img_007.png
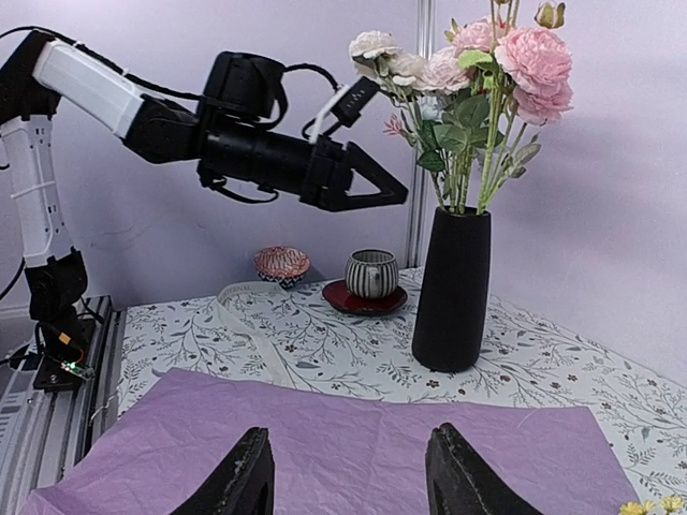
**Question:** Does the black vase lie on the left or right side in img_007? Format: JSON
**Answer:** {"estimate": "right"}

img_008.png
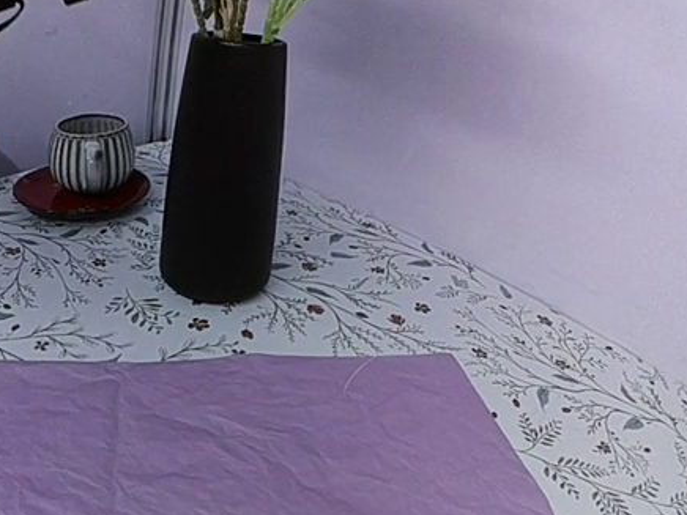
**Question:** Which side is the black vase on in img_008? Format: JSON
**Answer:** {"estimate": "left"}

